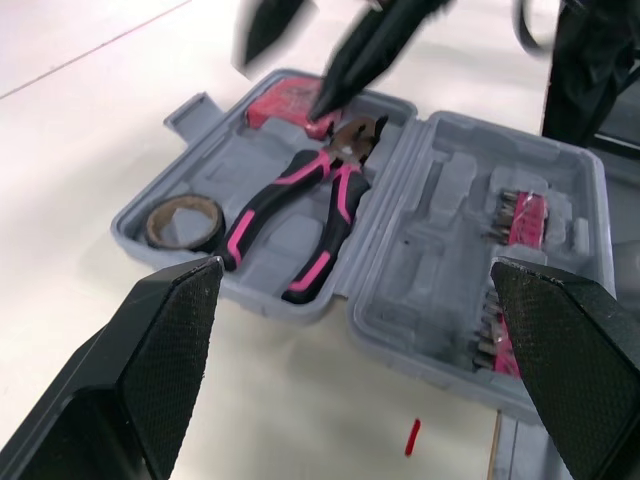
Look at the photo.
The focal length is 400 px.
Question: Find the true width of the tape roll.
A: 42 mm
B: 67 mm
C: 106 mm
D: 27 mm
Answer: A

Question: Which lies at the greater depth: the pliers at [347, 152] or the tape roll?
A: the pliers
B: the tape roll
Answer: A

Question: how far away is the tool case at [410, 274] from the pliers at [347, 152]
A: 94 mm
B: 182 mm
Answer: A

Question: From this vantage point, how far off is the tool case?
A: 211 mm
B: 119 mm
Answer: A

